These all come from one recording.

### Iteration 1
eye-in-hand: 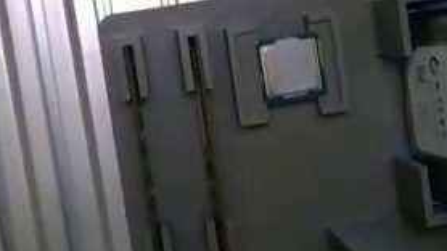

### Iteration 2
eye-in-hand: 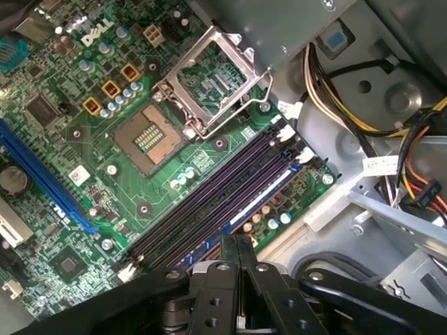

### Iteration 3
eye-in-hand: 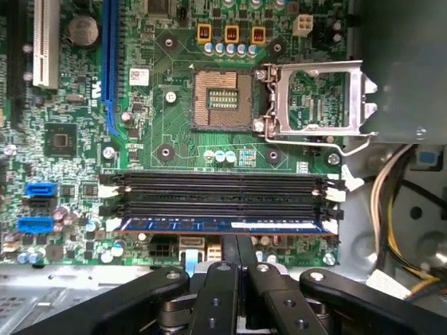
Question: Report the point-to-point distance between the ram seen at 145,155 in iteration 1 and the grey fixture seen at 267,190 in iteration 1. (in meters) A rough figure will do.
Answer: 0.07 meters.

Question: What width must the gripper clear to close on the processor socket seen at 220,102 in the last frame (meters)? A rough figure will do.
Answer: 0.04 meters.

